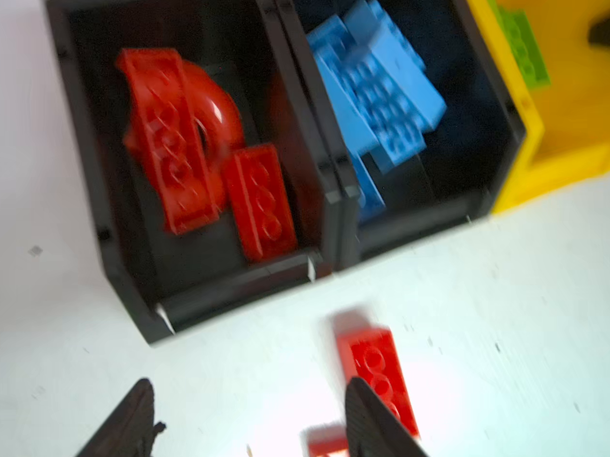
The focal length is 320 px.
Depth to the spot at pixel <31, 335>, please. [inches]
7.1 in.
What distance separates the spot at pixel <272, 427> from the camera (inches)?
8.5 in.
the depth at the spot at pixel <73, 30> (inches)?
5.8 in.
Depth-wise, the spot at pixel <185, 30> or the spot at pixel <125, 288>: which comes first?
The spot at pixel <125, 288>.
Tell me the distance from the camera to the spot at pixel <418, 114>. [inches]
8.6 in.
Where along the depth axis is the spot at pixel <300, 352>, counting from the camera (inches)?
9.1 in.
